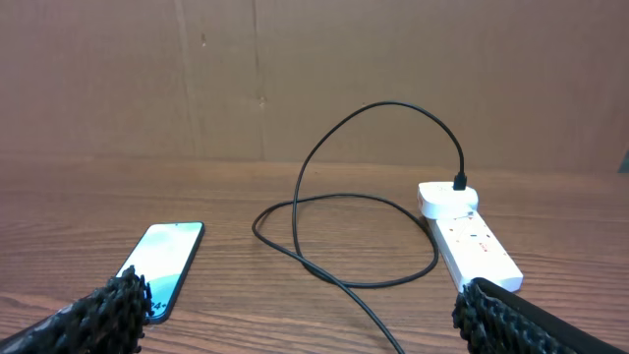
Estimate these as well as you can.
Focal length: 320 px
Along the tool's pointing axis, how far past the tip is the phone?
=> Approximately 231 millimetres
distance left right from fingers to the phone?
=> Left: 179 millimetres
